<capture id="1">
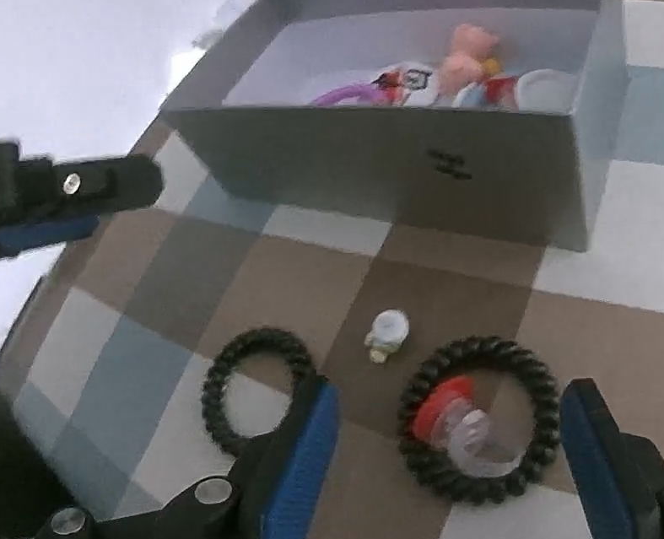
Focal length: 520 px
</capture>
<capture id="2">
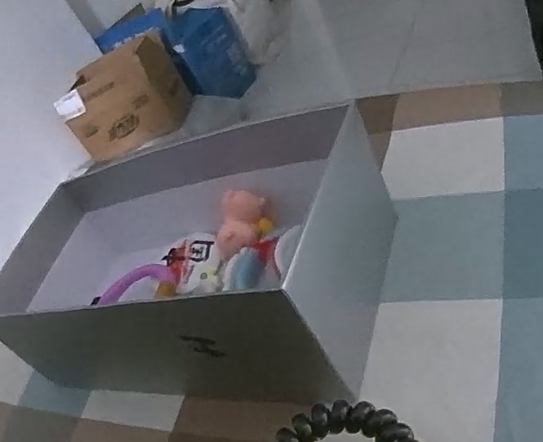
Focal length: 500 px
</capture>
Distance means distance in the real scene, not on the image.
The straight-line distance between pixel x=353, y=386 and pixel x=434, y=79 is 45.0 in.
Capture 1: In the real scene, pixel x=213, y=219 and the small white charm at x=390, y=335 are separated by 5.2 in, point to point.
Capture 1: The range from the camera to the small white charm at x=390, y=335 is 6.7 in.
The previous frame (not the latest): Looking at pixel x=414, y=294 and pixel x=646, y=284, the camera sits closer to pixel x=646, y=284.
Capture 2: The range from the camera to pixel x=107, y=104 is 45.6 in.
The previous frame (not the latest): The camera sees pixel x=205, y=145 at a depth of 9.1 in.
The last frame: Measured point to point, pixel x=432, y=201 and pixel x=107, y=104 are 42.6 in apart.
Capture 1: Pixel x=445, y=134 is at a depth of 5.8 in.
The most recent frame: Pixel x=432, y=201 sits 8.9 in from the camera.
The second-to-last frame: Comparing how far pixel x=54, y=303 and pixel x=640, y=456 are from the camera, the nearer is pixel x=640, y=456.
